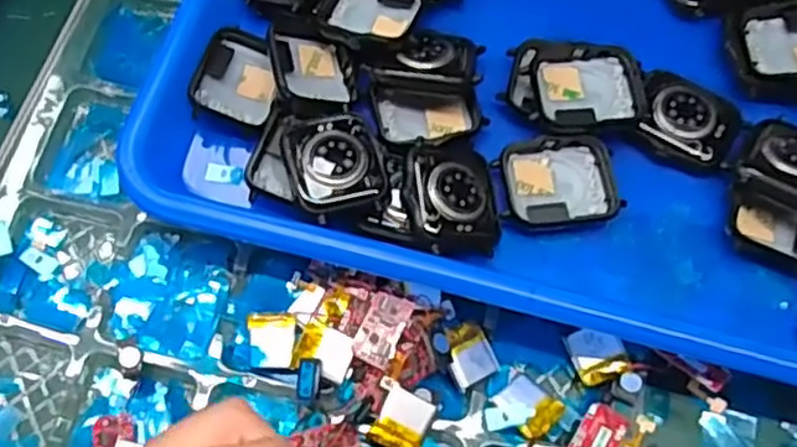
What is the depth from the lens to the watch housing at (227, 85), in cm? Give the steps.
Edges: (253, 36), (222, 118)
Physical size across the view: about 3.7 cm
Apparent size = sqrt((253 - 222)^2 + (118 - 36)^2) = 88 px
Focal length: about 770 px
Depth = focal length * physical size / apparent size = 770 * 3.7 / 88 = 32.4 cm
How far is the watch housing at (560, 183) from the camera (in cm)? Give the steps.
Edges: (502, 183), (615, 183)
Physical size across the view: about 4.4 cm
Apparent size = 615 - 502 = 113 px
Depth = focal length * physical size / apparent size = 770 * 4.4 / 113 = 30.0 cm
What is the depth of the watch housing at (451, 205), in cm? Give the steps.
Edges: (452, 141), (451, 254)
Physical size across the view: about 4.3 cm
Apparent size = sqrt((452 - 451)^2 + (254 - 141)^2) = 113 px
Depth = focal length * physical size / apparent size = 770 * 4.3 / 113 = 29.3 cm
